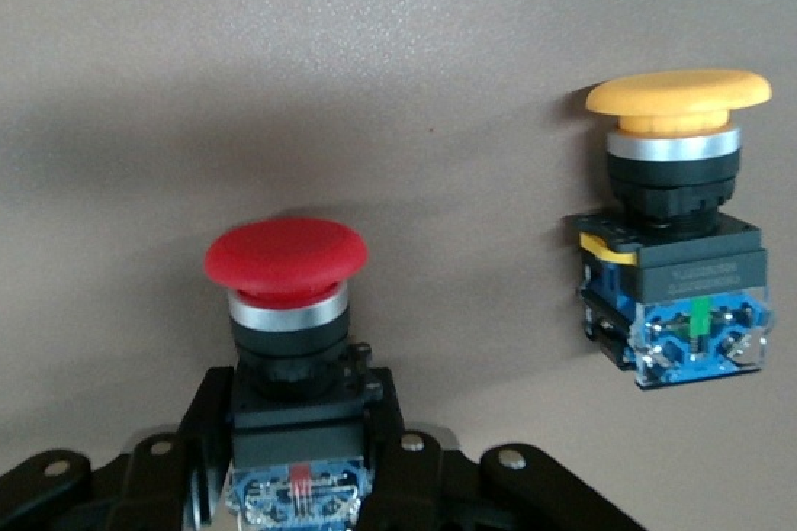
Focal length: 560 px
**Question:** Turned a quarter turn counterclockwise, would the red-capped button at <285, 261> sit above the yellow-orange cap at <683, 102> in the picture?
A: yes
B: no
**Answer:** B

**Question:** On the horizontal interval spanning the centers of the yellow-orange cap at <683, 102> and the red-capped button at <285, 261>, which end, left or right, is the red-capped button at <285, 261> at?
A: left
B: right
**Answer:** A

